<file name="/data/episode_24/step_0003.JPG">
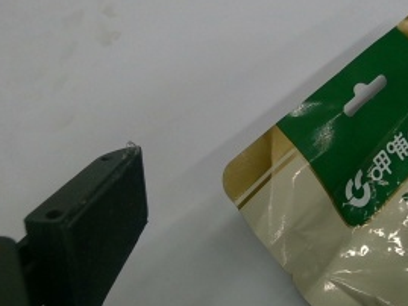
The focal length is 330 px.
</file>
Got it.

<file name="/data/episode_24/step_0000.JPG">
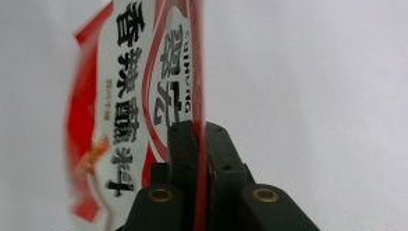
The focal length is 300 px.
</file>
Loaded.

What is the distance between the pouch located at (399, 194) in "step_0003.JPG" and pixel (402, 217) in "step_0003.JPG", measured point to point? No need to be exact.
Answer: 1 cm
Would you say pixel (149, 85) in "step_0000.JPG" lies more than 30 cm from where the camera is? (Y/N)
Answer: N
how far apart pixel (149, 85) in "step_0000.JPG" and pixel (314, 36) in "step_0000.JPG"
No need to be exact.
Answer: 22 cm
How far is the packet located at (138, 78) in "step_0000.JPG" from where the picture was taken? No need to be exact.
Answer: 17 cm
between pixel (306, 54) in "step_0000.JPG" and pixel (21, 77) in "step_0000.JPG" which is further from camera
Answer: Pixel (306, 54) in "step_0000.JPG"
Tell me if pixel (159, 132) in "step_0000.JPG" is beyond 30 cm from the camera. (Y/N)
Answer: N
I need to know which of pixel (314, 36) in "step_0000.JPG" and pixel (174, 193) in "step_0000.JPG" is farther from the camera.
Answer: Pixel (314, 36) in "step_0000.JPG"
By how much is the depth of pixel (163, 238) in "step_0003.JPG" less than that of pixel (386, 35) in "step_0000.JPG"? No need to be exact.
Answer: 21 cm
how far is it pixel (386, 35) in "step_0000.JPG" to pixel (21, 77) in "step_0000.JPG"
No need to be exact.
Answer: 36 cm
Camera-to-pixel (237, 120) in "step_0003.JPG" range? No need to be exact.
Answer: 15 cm
